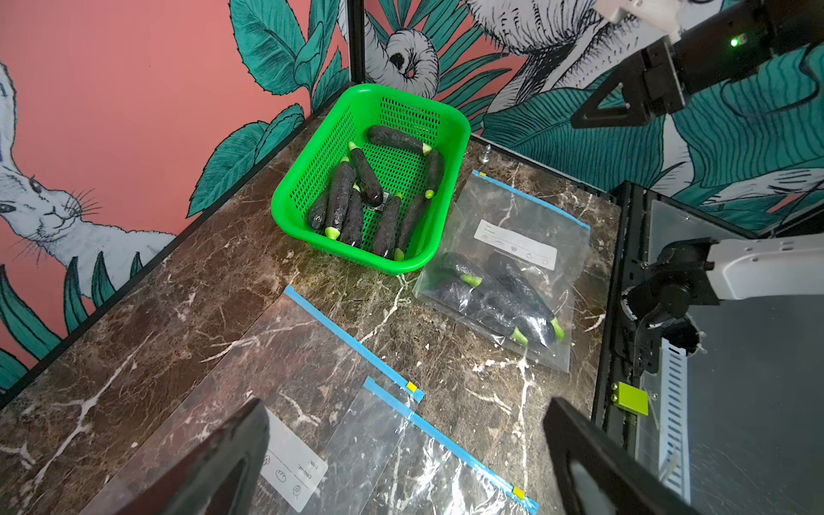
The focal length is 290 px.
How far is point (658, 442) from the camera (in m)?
0.414
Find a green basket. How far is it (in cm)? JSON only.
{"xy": [370, 104], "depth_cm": 62.3}
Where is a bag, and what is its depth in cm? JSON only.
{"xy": [504, 267], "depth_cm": 49.1}
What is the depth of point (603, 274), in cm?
54.4
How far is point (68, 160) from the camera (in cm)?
36.8
